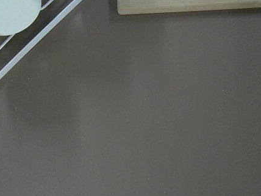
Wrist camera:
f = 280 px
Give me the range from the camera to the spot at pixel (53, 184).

37.6 centimetres

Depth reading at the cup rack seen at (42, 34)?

38.8 centimetres

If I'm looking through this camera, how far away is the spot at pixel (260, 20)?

36.9 centimetres

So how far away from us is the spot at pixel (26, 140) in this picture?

38.4 centimetres

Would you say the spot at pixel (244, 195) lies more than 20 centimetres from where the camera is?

yep

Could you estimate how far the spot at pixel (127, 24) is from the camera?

38.4 centimetres

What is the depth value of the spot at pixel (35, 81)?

39.0 centimetres

